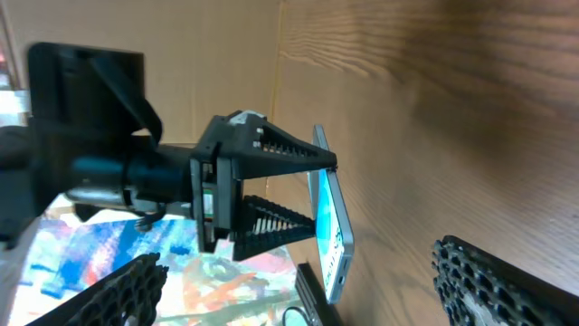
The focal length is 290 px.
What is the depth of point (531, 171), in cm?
20.0
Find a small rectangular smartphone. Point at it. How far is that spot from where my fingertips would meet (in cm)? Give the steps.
Where the fingertips would meet: at (286, 269), depth ~ 9.5 cm
Small rectangular smartphone: at (335, 234), depth ~ 18.7 cm
Forward = object depth - fingertip depth = 18.7 - 9.5 = 9.2 cm
Right of the fingertips ~ 3.1 cm
Down from the fingertips ~ 1.2 cm
Distance = sqrt(forward**2 + right**2 + down**2) = sqrt(9.2**2 + 3.1**2 + 1.2**2) = 9.8 cm
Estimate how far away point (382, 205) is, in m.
0.361
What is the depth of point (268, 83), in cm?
79.9
